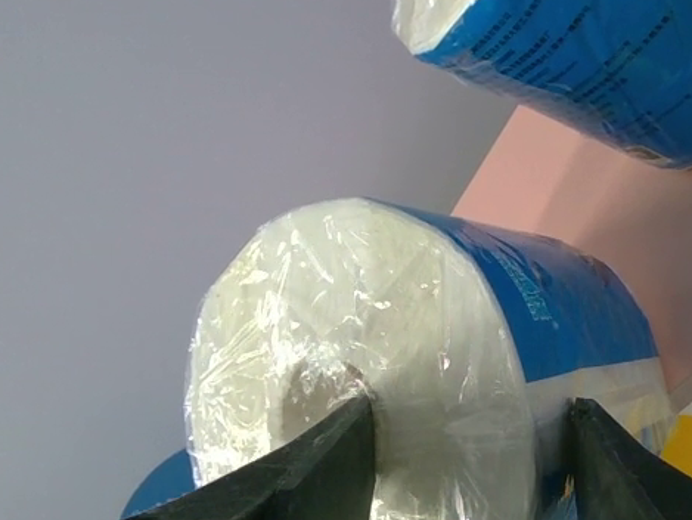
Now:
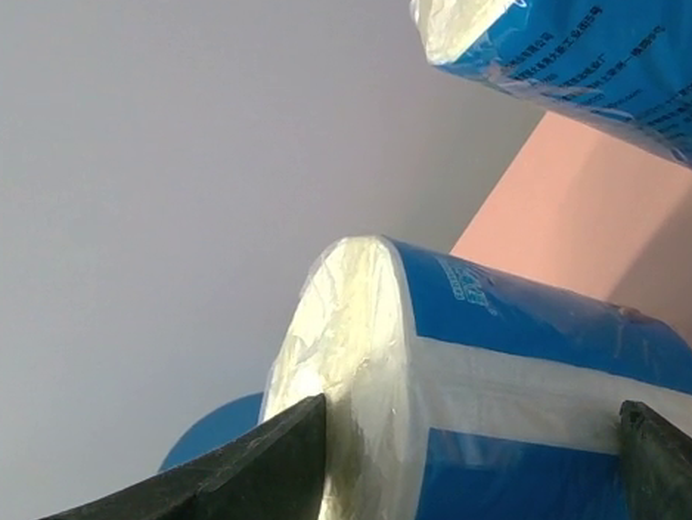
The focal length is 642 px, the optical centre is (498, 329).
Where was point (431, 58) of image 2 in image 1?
[414, 50]
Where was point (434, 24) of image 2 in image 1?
[417, 24]
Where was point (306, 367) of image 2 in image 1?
moved
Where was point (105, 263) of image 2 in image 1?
[72, 307]
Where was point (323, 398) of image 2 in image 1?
moved
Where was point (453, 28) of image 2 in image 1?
[433, 21]
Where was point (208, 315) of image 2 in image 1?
[172, 358]
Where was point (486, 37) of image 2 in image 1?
[461, 21]
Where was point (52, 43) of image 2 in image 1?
[40, 93]
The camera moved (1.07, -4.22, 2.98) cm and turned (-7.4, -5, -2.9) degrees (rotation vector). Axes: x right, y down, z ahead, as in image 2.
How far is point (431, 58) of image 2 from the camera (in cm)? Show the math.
In image 1: (414, 50)
Lens distortion: small
Corrected for the turn = (414, 50) rotated by (7.4, 5, 2.9) degrees = (484, -55)
Shift in y = -55 - 58 = -113 px
Pixels from centre = -55 - 329 = -384 px
Depth = (focal length · move down - pixels from centre · move ahead) / shift = (642 · (-4.22) - (-384) · 2.98) / (-113) = (-2709.24 - (-1144.32)) / (-113) = -1564.92 / (-113) = 13.8 cm
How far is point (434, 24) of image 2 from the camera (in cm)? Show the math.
In image 1: (417, 24)
Lens distortion: small
Corrected for the turn = (417, 24) rotated by (7.4, 5, 2.9) degrees = (488, -85)
Shift in y = -85 - 24 = -109 px
Pixels from centre = -85 - 329 = -414 px
Depth = (focal length · move down - pixels from centre · move ahead) / shift = (642 · (-4.22) - (-414) · 2.98) / (-109) = (-2709.24 - (-1233.72)) / (-109) = -1475.52 / (-109) = 13.5 cm
